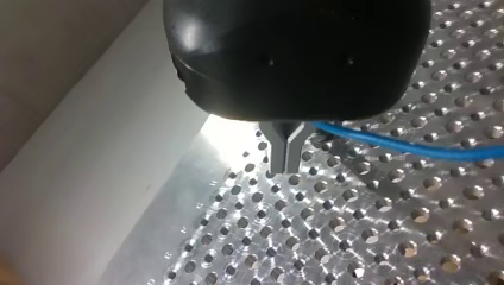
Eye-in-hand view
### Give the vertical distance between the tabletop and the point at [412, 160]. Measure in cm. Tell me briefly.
Measured up from the tabletop, the point at [412, 160] is at 0 centimeters.

